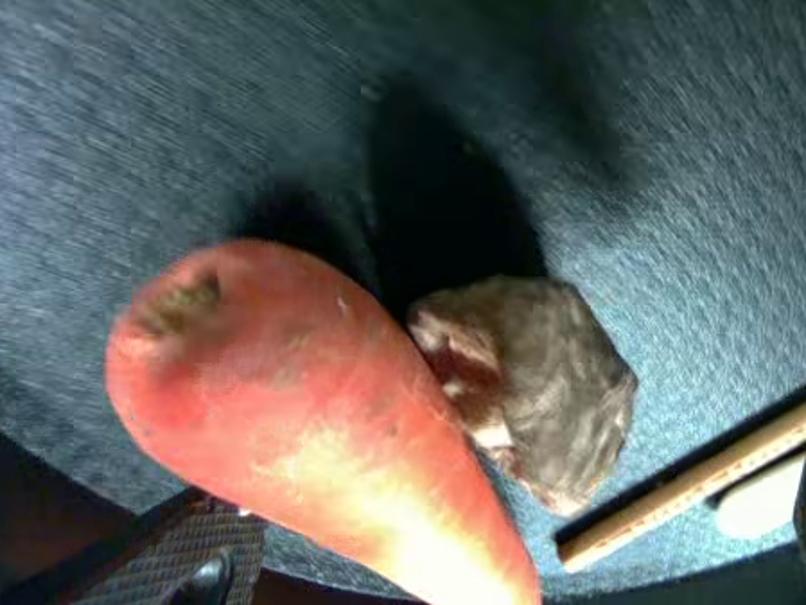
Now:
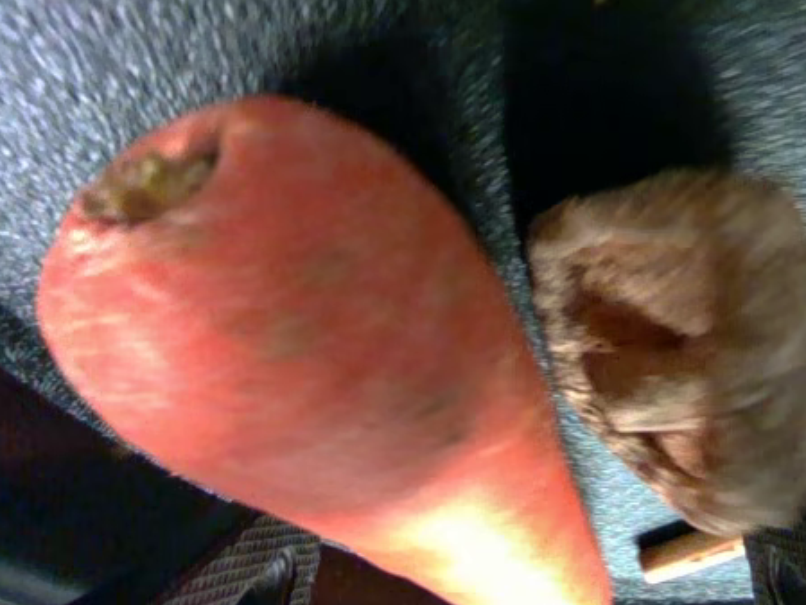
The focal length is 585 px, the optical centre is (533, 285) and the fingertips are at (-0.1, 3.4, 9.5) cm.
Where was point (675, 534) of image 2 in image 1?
[584, 527]
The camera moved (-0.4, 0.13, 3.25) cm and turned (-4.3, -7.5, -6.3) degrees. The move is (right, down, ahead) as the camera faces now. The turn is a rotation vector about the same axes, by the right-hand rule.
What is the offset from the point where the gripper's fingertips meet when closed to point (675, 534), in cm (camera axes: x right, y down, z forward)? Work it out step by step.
Match in image 1: (584, 527)
Lens distortion: small
Without the rotation = (584, 527) rotated by (4.3, 7.5, 6.3) degrees = (635, 489)
Parallax in y = 489 - 534 = -45 px
Pixels from centre = 489 - 285 = 204 px
Depth = (focal length * move down - pixels from centre * move ahead) / parallax = (585 * 0.13 - 204 * 3.25) / (-45) = (76.05 - 663) / (-45) = -586.95 / (-45) = 13.0 cm
Right of the camera = (x - centre x) * depth / focal length = (675 - 533) * 13.0 / 585 = 3.2 cm
Down from the camera = (y - centre y) * depth / focal length = (534 - 285) * 13.0 / 585 = 5.5 cm
From the fingertips = (right, down, depth) - fingertips = (3.2, 5.5, 13.0) - (-0.1, 3.4, 9.5) = (3.3, 2.1, 3.5) cm
Is that point where the fingertips would close? no
